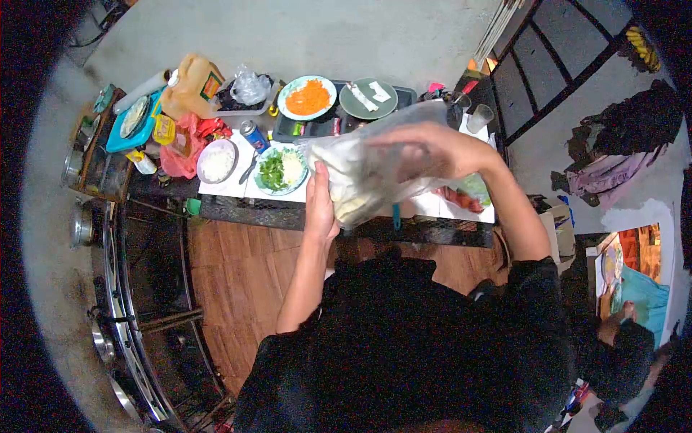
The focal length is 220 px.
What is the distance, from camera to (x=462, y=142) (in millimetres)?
243

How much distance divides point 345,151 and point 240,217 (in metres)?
0.647

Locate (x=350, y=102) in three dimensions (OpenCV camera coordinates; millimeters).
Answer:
(-38, -412, 717)

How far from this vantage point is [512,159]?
5.215 ft

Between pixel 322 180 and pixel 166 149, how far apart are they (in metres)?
0.876

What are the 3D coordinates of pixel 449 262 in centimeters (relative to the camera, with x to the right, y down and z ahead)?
(65.0, 32.0, 150.7)

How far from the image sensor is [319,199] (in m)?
0.331

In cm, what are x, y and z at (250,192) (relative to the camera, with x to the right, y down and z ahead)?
(-42.0, -10.0, 77.2)

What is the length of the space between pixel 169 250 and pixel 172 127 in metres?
1.132

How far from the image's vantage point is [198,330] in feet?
4.081

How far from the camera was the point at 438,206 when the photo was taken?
2.619ft

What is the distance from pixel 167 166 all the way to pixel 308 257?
85.8 cm

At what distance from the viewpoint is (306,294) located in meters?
0.376

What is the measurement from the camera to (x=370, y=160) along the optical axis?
1.106 ft

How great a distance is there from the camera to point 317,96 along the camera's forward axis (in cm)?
71.7

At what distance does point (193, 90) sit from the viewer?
0.578 m
